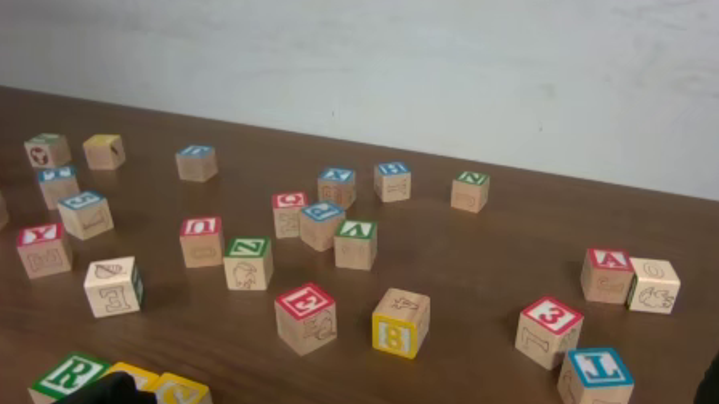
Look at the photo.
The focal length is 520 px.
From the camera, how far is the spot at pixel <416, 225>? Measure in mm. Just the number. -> 500
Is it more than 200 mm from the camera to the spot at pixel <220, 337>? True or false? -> True.
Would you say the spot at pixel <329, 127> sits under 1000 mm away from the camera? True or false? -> True.
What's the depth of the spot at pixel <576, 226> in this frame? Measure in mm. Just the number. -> 493
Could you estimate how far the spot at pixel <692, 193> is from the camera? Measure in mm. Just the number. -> 545
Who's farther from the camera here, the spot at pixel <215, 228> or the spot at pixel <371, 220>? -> spot at pixel <371, 220>
